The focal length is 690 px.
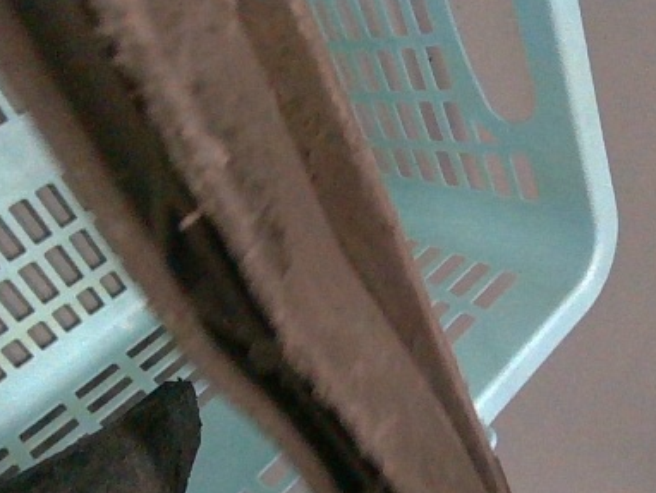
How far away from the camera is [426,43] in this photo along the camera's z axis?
29.1 cm

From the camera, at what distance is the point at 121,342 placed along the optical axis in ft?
1.202

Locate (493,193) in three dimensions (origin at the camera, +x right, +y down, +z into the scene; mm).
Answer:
(79, -25, 322)

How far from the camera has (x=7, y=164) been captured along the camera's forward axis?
0.327 m

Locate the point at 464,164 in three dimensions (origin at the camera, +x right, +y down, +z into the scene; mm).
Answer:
(65, -39, 322)

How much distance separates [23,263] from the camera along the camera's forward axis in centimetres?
33.7

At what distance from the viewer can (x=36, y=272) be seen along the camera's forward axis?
34.2cm

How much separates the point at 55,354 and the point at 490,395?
21.7 cm

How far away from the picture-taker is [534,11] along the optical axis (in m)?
0.244

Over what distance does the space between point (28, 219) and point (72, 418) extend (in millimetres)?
97

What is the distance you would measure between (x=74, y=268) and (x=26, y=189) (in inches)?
1.73

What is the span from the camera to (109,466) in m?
0.078

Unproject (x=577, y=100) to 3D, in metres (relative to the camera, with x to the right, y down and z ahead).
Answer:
(0.097, -0.057, 0.259)

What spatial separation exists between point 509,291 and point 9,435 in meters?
0.245

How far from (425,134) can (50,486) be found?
0.903 ft

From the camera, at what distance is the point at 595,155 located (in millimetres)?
274

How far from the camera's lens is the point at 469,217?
0.340m
